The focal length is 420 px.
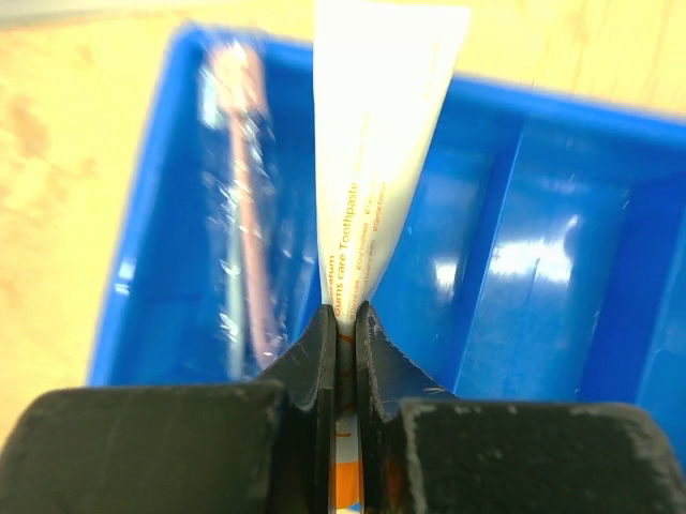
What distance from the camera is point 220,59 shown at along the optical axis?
7.20 inches

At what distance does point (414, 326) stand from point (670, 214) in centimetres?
14.8

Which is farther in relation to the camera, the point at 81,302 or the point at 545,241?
the point at 81,302

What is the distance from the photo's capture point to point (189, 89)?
0.663 ft

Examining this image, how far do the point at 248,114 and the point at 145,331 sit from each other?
0.12 meters

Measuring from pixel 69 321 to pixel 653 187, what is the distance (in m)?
0.38

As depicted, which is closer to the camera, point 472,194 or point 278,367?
point 278,367

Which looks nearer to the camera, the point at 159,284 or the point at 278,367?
the point at 278,367

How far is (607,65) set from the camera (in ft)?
0.84

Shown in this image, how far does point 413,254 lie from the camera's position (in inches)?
10.37

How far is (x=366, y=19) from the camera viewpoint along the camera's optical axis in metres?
0.13

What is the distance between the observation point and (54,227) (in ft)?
0.98

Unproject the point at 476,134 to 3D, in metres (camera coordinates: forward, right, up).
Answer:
(0.218, 0.065, 0.067)

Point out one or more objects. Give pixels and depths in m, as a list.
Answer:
- bin (557, 213): 0.254 m

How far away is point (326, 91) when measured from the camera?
0.420ft

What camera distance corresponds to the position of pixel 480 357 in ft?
0.85

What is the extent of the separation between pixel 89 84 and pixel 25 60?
5.4cm

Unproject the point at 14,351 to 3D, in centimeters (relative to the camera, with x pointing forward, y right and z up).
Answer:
(30.0, -24.3, -6.4)
